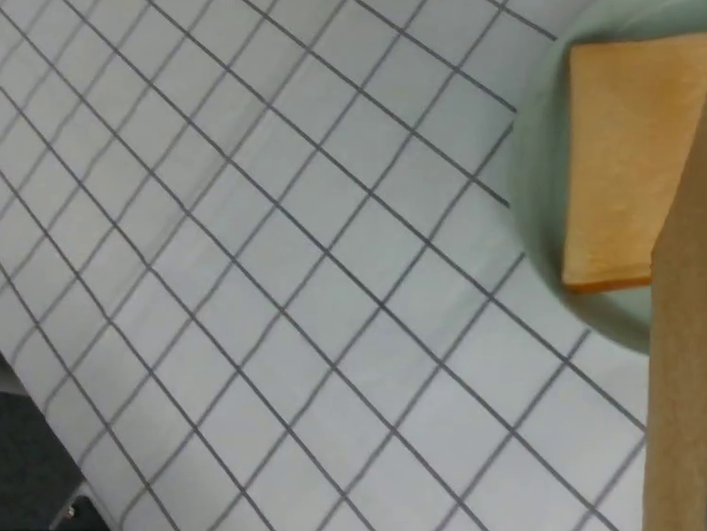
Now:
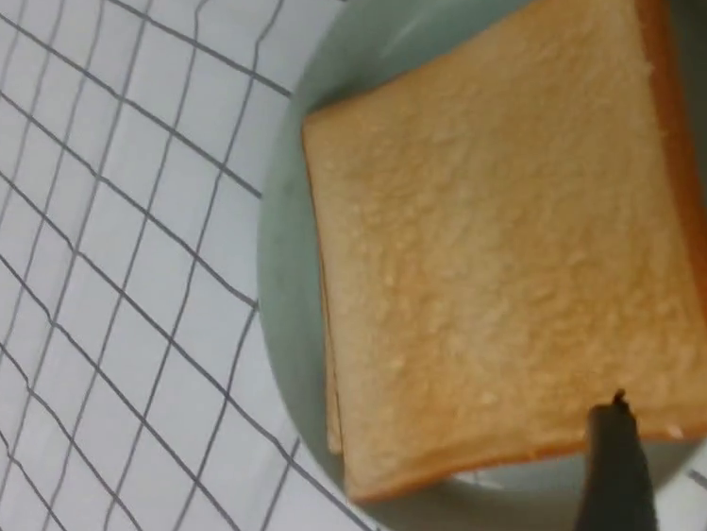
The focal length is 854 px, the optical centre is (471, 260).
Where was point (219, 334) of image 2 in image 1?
[428, 194]
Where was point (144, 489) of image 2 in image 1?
[319, 307]
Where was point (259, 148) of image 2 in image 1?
[503, 66]
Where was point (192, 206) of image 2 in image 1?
[415, 93]
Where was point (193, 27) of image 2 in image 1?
out of view
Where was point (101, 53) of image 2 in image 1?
out of view
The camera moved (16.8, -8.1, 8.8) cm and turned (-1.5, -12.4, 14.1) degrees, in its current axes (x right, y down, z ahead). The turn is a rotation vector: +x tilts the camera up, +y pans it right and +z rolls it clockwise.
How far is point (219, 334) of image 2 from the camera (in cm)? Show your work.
Match in image 1: (428, 194)
Lens distortion: small
Without the rotation = (428, 194) rotated by (1.5, 12.4, -14.1) degrees = (594, 161)
Disparity in x = 594 - 219 = 375 px
Pixels from centre = 594 - 471 = 123 px
Depth = (focal length * move right - pixels from centre * move ahead) / disparity = (854 * 16.8 - 123 * 8.8) / 375 = (14347.2 - 1082.4) / 375 = 13264.8 / 375 = 35.4 cm
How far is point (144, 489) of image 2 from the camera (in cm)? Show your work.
Match in image 1: (319, 307)
Lens distortion: small
Without the rotation = (319, 307) rotated by (1.5, 12.4, -14.1) degrees = (517, 297)
Disparity in x = 517 - 144 = 373 px
Pixels from centre = 517 - 471 = 46 px
Depth = (focal length * move right - pixels from centre * move ahead) / disparity = (854 * 16.8 - 46 * 8.8) / 373 = (14347.2 - 404.8) / 373 = 13942.4 / 373 = 37.4 cm
